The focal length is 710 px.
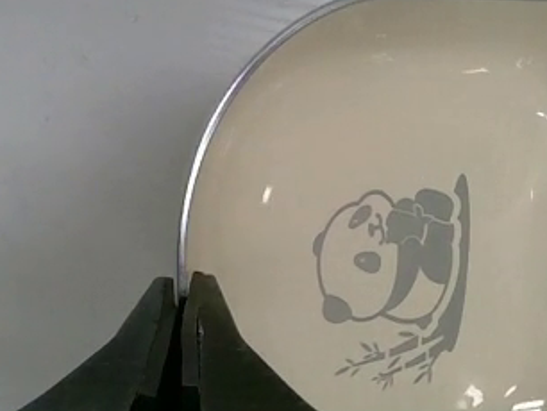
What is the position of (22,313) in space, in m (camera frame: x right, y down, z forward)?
(-0.088, 0.038, 0.240)

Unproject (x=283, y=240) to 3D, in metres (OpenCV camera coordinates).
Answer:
(0.002, 0.008, 0.168)

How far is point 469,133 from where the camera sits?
7.06 inches

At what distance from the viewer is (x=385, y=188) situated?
0.574 ft

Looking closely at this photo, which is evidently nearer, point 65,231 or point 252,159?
point 252,159

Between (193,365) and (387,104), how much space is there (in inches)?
3.82

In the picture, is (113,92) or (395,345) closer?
(395,345)

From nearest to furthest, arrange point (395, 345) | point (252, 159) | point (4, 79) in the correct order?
point (252, 159) → point (395, 345) → point (4, 79)

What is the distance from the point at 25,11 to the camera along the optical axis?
23.1cm

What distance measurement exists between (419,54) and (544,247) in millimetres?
63

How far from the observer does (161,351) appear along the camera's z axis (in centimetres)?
9.9

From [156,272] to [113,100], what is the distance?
6.0 cm

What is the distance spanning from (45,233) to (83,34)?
69mm

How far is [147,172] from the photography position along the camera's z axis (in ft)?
0.781

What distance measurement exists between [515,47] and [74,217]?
0.484ft

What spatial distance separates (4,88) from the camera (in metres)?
0.233

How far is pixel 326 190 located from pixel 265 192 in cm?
1.5

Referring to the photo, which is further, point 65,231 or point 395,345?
point 65,231

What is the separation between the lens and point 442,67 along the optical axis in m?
0.174

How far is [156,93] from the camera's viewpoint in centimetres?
23.6

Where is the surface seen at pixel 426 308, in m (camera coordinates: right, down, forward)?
(0.039, 0.026, 0.184)

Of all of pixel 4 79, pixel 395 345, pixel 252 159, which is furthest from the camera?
pixel 4 79

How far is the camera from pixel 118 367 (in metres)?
0.093
